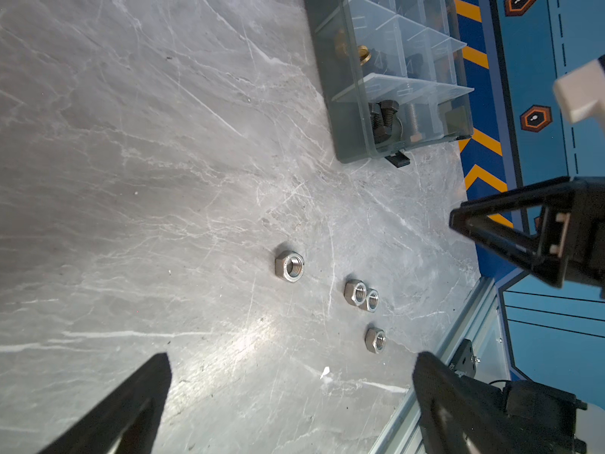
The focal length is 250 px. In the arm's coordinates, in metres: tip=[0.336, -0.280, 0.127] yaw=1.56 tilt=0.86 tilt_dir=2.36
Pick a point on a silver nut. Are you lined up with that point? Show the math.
Silver nut: pixel (288, 262)
Spot straight below the gripper: (198, 313)
Gap right in the image ≈ 0.076 m
Gap up in the image ≈ 0.032 m
Image right, in the arm's axes = (cos(yaw), sin(yaw)) = (cos(1.56), sin(1.56)) = (0.011, 1.000)
Image up, in the arm's axes = (-sin(yaw), cos(yaw)) = (-1.000, 0.011)
Move = gap right × image right + gap up × image up = 0.076 × (0.011, 1.000) + 0.032 × (-1.000, 0.011) = (-0.031, 0.076) m
Goal = tip + move = (0.336, -0.280) + (-0.031, 0.076) = (0.305, -0.204) m
Distance to move = √((-0.031)² + 0.076²) = 0.082 m
Lined up (within 0.02 m)? 0.082 ≥ 0.02, so no
